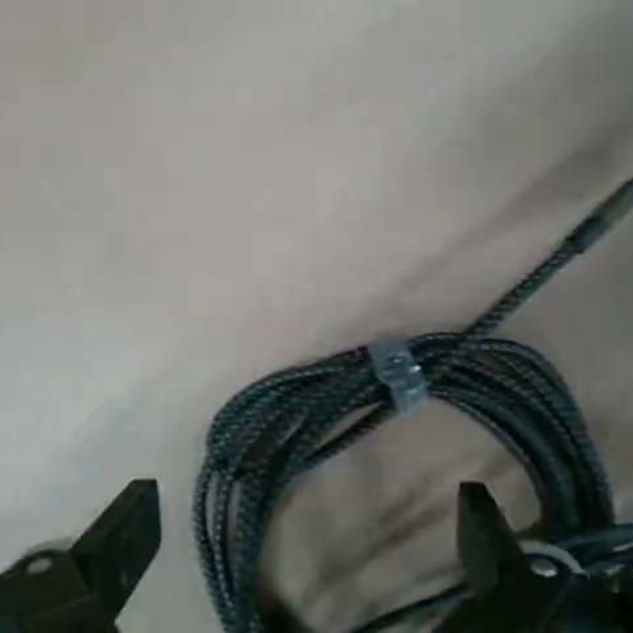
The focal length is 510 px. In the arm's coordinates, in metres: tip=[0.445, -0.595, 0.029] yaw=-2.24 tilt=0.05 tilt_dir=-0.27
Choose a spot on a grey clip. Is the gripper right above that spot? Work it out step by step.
Grey clip: pixel (396, 368)
Going straight down, the gripper lands at: (317, 463)
Gap right in the image ≈ 0.027 m
Gap up in the image ≈ 0.035 m
Image right, in the arm's axes = (cos(yaw), sin(yaw)) = (cos(-2.24), sin(-2.24)) = (-0.620, -0.784)
Image up, in the arm's axes = (-sin(yaw), cos(yaw)) = (0.784, -0.620)
Move = gap right × image right + gap up × image up = 0.027 × (-0.620, -0.784) + 0.035 × (0.784, -0.620) = (0.011, -0.043) m
New position = tip + move = (0.445, -0.595) + (0.011, -0.043) = (0.456, -0.638) m
Length of the move = √(0.011² + (-0.043)²) = 0.044 m
Lined up (within 0.02 m)? 0.044 ≥ 0.02, so no
